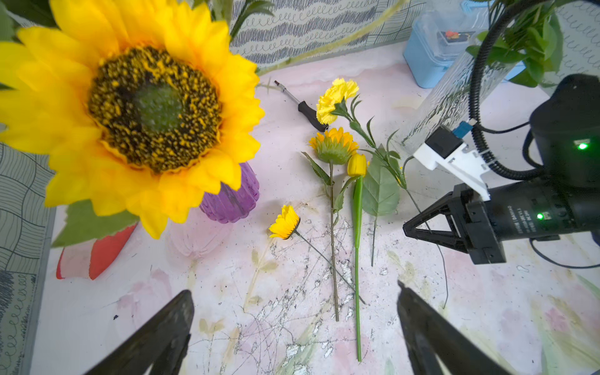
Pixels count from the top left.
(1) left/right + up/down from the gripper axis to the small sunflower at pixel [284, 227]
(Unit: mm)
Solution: left: 17 / down: 116
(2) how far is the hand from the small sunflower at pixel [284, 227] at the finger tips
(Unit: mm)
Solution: 230
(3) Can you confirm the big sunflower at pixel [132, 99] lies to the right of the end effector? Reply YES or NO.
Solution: NO
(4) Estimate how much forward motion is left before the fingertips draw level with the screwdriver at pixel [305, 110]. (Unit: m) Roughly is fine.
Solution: 0.42
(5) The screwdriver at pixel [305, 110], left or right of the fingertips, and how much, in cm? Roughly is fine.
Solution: right: 2
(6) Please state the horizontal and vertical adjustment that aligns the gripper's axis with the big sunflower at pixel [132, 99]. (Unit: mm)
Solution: left: 68 / up: 77
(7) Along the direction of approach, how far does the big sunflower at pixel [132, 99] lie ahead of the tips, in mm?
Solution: 31
